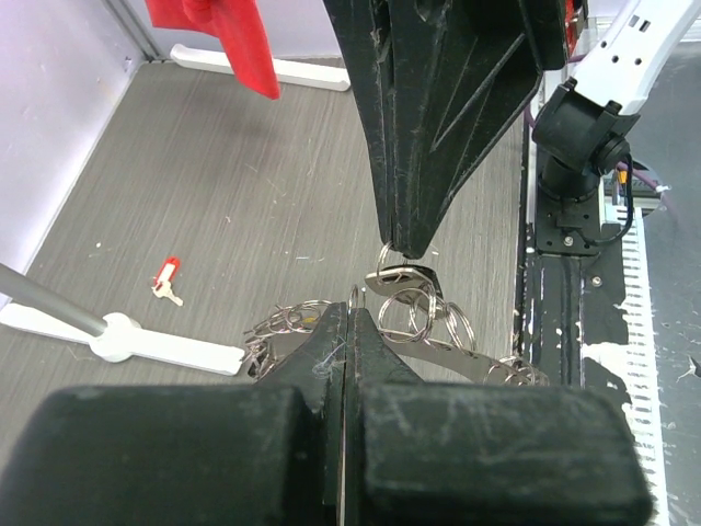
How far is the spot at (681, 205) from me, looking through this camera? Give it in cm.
49.3
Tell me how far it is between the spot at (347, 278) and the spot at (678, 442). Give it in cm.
37.1
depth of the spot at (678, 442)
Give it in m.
0.395
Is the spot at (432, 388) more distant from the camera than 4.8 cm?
no
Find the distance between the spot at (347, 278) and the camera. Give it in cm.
53.8
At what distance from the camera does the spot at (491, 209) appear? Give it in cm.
54.1
